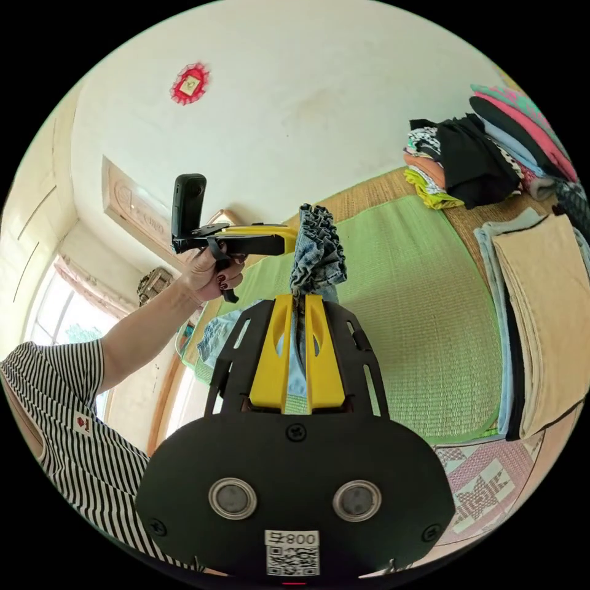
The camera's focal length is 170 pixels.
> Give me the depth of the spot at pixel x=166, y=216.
143cm
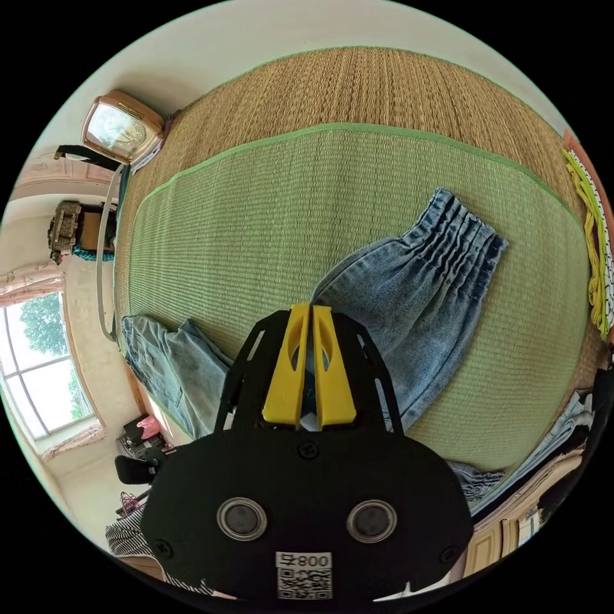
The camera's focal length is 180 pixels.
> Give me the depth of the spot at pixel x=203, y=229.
30cm
